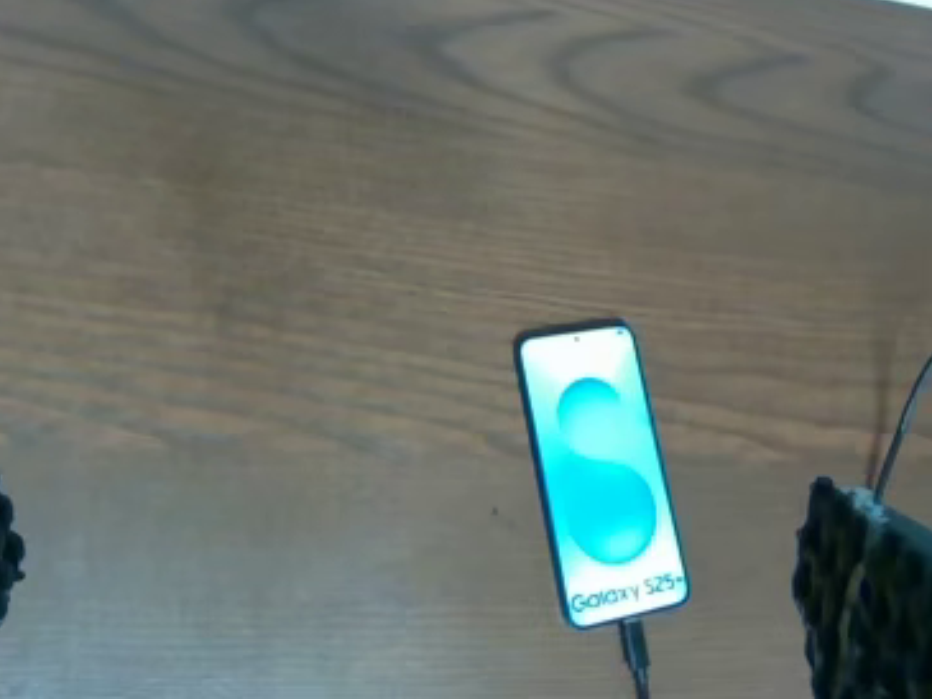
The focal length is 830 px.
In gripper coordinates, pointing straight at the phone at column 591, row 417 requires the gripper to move down.
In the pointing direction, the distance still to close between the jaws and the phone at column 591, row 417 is 30.9 cm.
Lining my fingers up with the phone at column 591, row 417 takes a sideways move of 10.1 cm to the right.
